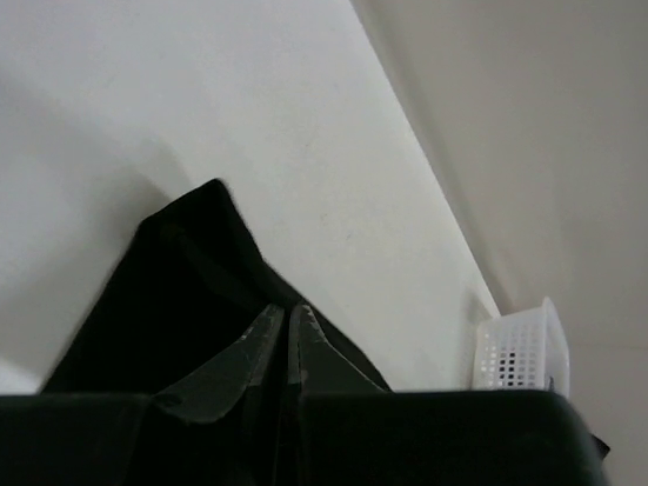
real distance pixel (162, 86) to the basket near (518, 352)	59.7 cm
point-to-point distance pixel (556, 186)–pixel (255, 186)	45.5 cm
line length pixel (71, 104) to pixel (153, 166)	5.0 cm
